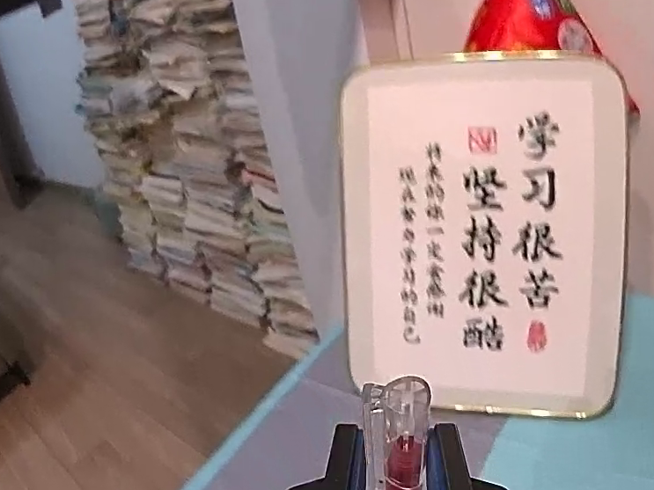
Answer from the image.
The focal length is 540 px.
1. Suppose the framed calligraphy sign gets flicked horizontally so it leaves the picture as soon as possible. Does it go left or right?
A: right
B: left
A
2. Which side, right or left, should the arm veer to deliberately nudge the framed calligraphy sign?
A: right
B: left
A
